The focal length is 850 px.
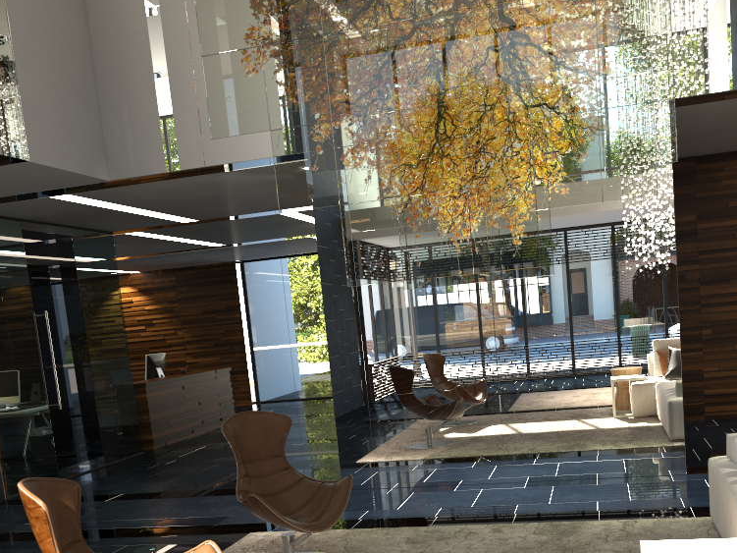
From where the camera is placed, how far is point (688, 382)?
29.9 ft

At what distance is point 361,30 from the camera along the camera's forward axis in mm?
6140

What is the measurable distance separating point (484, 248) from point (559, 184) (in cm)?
115

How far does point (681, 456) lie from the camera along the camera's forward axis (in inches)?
250

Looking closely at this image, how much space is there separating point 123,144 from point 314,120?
7.28 ft

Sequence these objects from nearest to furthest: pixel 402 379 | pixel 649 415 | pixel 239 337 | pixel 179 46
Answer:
pixel 649 415 < pixel 402 379 < pixel 179 46 < pixel 239 337

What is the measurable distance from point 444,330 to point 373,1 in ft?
7.93

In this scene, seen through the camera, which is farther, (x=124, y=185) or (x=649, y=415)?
(x=124, y=185)

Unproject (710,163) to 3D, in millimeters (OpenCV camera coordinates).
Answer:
(3587, -1157, 9145)

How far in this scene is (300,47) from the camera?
6249 mm

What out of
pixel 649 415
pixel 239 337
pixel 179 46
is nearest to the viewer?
pixel 649 415

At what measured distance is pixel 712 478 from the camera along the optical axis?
466cm

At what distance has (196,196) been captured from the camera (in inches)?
351

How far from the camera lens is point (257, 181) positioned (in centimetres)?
832

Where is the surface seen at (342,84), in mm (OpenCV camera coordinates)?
(-174, -1274, 6168)

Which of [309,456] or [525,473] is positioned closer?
[525,473]

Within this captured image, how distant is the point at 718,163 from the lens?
9119 millimetres

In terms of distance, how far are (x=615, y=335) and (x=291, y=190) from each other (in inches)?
105

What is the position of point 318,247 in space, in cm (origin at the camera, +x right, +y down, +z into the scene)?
(-41, -22, 715)

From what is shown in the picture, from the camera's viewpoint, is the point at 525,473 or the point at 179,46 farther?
the point at 179,46

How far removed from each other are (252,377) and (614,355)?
1132 cm

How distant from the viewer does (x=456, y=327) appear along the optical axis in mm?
6834

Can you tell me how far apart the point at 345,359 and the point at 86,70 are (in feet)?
10.6
